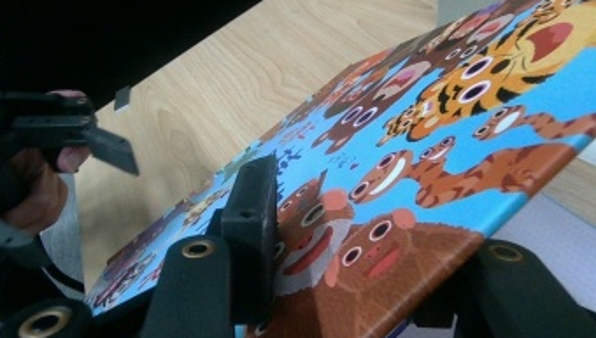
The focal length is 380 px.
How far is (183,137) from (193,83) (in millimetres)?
97

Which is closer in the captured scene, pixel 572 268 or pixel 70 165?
pixel 572 268

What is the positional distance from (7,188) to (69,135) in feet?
0.217

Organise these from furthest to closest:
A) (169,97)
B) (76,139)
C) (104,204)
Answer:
(169,97)
(104,204)
(76,139)

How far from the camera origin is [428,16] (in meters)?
0.367

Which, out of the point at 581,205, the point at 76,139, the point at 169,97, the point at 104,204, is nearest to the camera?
the point at 581,205

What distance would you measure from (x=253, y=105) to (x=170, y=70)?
0.185 metres

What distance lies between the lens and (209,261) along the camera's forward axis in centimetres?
6.9

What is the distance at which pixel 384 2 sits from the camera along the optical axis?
411 millimetres

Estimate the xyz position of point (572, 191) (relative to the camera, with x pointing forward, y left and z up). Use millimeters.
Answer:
(216, -154, -13)

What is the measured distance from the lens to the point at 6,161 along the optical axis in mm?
257

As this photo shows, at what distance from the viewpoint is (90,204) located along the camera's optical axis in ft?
1.241

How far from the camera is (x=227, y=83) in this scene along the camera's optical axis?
16.87 inches

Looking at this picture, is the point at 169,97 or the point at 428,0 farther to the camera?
the point at 169,97

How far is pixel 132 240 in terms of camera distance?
303 millimetres

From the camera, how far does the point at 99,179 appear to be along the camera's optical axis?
40.2 centimetres

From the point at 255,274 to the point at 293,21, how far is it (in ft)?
1.412

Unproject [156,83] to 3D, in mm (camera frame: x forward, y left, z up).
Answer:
(495, 185, 112)

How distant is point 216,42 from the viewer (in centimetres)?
50.4

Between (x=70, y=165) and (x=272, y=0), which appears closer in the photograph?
(x=70, y=165)

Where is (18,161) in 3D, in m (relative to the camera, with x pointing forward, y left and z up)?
(0.268, 0.201, 0.005)

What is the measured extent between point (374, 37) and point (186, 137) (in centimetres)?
21.3

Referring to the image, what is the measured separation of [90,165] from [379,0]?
0.371 metres
